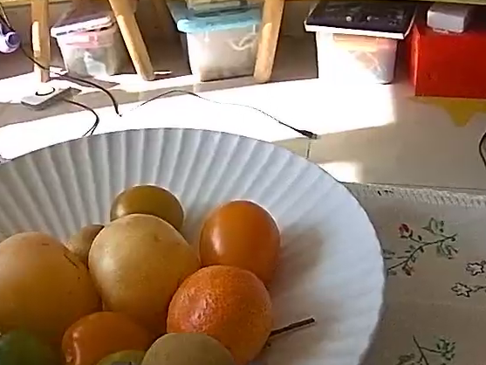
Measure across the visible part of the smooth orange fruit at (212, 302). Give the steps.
True span ≈ 3.4 cm
Opposite edges: (181, 286), (270, 332)
Apparent span = √((270 - 181)² + (332 - 286)²) = 100 px
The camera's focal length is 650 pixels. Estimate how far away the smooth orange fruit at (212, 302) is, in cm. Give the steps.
Depth = focal length · true span / apparent span = 650 · 3.4 / 100 = 22.1 cm
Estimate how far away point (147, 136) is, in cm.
32.0
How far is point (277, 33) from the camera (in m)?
1.107
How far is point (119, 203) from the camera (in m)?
0.279
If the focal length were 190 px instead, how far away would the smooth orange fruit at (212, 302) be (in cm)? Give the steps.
Depth = focal length · true span / apparent span = 190 · 3.4 / 100 = 6.5 cm
